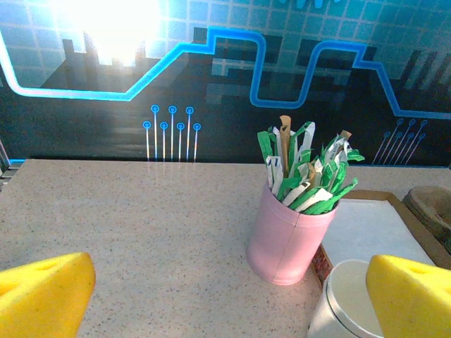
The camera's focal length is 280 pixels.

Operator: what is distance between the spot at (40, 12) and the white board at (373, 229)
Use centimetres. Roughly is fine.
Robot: 70
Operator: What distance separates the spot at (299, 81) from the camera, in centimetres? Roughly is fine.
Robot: 60
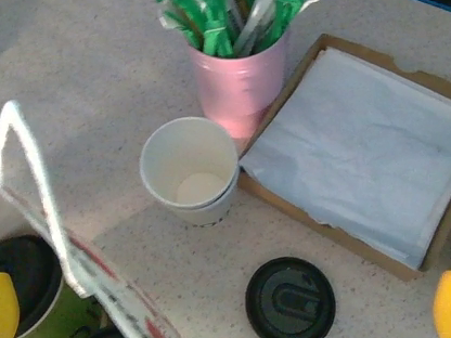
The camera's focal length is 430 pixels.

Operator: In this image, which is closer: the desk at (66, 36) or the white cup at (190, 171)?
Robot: white cup
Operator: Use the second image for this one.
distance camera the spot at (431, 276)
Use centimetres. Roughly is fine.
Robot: 45
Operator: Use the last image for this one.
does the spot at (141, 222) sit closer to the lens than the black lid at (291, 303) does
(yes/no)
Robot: no
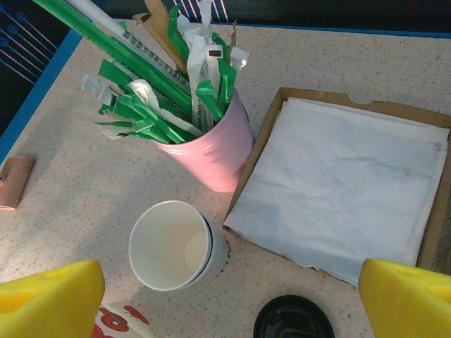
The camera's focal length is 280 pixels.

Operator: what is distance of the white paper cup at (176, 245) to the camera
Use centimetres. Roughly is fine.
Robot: 35
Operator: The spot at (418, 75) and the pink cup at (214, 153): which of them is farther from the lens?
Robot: spot at (418, 75)
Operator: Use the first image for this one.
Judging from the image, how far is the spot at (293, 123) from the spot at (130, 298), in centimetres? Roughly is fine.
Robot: 50
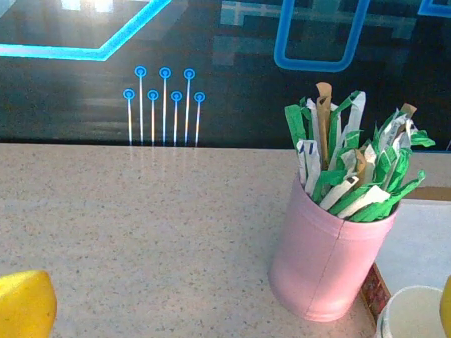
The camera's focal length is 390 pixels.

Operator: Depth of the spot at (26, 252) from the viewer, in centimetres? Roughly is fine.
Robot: 46
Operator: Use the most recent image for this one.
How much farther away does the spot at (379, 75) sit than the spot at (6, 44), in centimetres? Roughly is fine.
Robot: 10
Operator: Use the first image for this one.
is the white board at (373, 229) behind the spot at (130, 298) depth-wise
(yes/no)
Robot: yes
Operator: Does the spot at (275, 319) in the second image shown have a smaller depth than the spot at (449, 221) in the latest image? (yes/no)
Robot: yes
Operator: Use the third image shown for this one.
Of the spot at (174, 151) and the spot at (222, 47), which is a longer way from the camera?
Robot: spot at (174, 151)
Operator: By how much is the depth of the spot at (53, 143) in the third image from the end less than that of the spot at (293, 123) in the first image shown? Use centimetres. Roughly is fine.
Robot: 11
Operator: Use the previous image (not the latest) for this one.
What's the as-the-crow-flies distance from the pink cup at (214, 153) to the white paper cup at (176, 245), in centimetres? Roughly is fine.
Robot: 14
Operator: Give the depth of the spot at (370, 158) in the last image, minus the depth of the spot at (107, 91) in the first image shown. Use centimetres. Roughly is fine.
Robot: -26
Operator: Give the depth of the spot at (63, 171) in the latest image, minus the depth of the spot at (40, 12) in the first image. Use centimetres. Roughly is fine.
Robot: 12
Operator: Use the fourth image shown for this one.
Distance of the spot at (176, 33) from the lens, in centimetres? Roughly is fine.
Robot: 56
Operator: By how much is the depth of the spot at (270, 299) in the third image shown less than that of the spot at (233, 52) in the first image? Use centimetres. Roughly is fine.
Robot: 20
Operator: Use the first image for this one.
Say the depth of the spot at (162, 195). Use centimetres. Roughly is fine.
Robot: 55
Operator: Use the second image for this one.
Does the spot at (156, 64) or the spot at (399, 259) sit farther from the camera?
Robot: spot at (156, 64)
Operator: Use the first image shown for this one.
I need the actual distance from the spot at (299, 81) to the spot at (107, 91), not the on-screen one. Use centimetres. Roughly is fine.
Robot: 41
